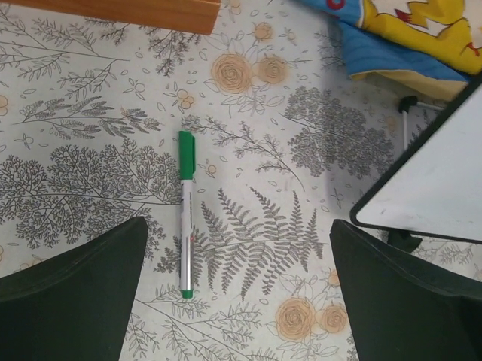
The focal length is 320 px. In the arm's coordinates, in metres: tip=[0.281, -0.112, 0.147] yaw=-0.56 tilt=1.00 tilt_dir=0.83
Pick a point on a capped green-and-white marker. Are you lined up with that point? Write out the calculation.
Capped green-and-white marker: pixel (185, 210)
Where the gripper would land if lowered vertically: (198, 220)
Offset right in the picture ≈ -0.013 m
Offset up in the picture ≈ 0.009 m
Picture right, in the arm's axes = (cos(yaw), sin(yaw)) = (cos(-0.56), sin(-0.56)) = (0.847, -0.531)
Picture up, in the arm's axes = (-sin(yaw), cos(yaw)) = (0.531, 0.847)
Move = offset right * picture right + offset up * picture up = -0.013 * (0.847, -0.531) + 0.009 * (0.531, 0.847) = (-0.006, 0.015) m
New position = tip + move = (0.281, -0.112) + (-0.006, 0.015) = (0.275, -0.097) m
Distance to move = sqrt((-0.006)^2 + 0.015^2) = 0.016 m
Lined up (within 0.02 m)? 0.016 < 0.02, so yes
